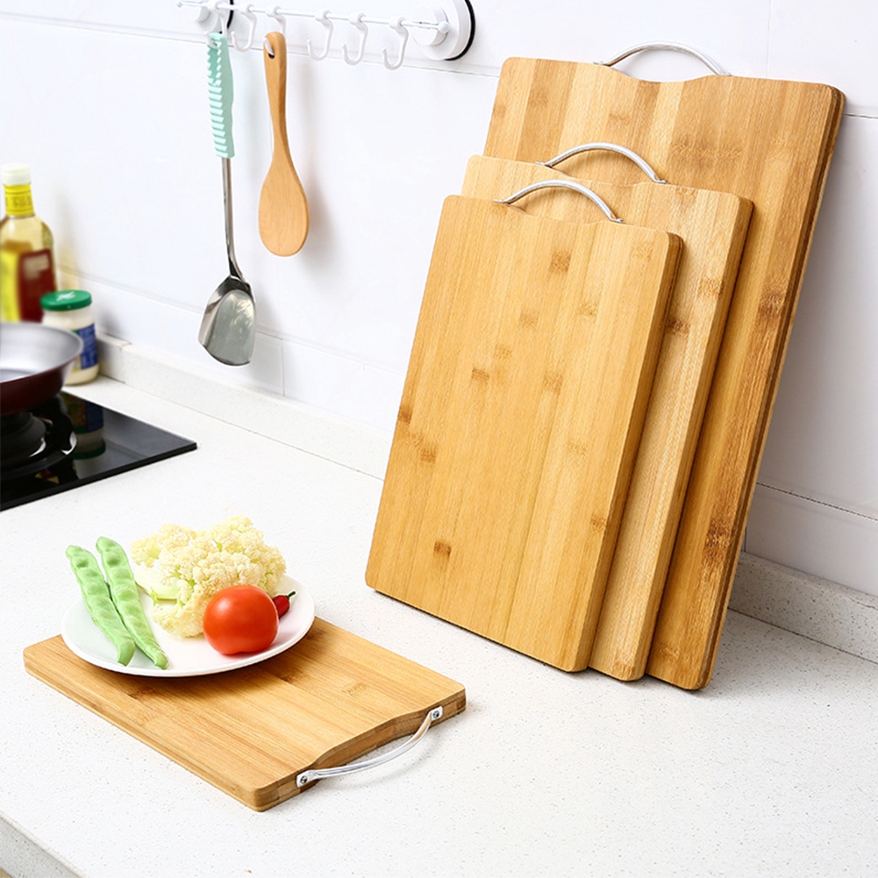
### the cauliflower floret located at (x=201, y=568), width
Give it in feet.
0.4

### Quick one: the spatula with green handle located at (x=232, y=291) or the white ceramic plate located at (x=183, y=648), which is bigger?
spatula with green handle

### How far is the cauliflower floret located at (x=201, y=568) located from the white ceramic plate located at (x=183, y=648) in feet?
0.2

